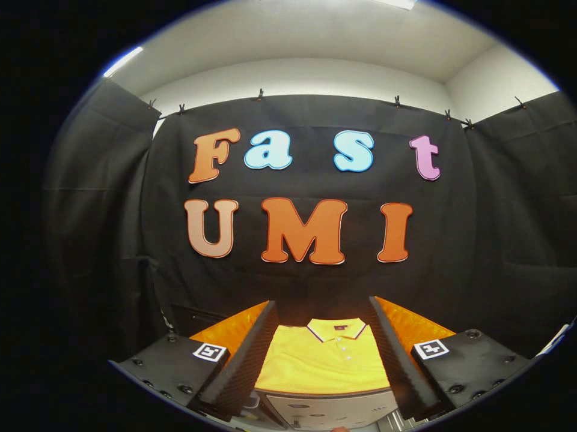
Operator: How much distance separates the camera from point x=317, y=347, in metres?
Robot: About 0.380 m from the camera.
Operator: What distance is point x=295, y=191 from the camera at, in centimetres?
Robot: It's roughly 86.4 cm from the lens.
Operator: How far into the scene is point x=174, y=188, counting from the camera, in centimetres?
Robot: Depth: 98.6 cm.
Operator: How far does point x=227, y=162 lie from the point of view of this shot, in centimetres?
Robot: Somewhere near 94.1 cm.
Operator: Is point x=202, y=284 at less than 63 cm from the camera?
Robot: no
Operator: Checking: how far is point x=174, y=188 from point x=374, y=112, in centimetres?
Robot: I'd say 122.1 cm.
